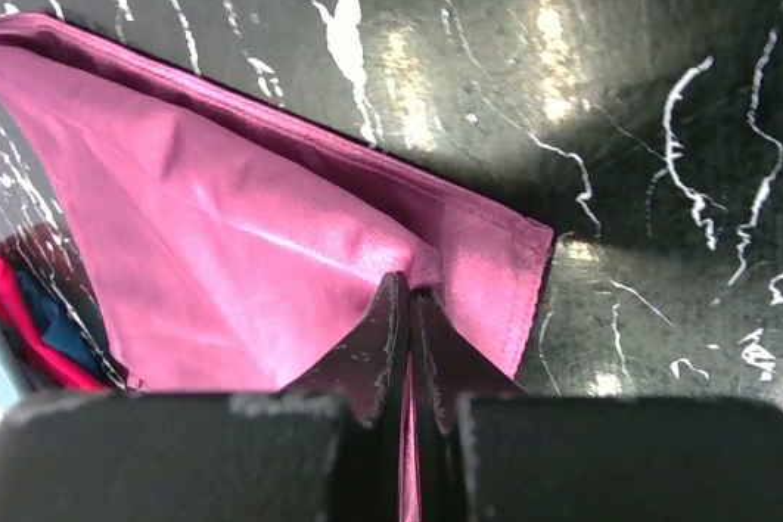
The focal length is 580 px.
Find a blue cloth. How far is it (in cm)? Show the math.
Pixel: (61, 333)
Endpoints: (16, 276), (89, 372)
Size in the image = √((89 − 16)² + (372 − 276)²) = 121 px
Real size ≈ 9.0 cm
Depth = focal length × real size / size in the image = 580 × 9.0 / 121 = 43.1 cm
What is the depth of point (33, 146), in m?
0.282
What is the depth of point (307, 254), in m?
0.190
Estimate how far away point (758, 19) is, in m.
0.098
